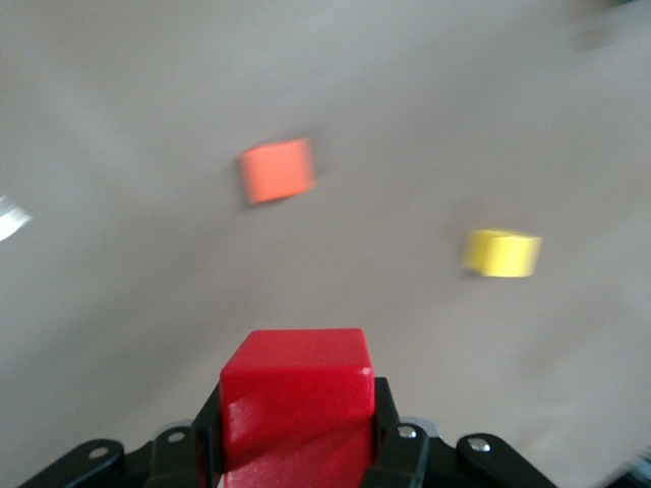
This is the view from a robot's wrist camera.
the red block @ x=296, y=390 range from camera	12.5 cm
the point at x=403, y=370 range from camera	54.3 cm
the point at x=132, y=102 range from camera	37.5 cm
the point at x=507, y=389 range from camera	61.4 cm
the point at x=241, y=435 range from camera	12.6 cm
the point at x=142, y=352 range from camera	42.9 cm
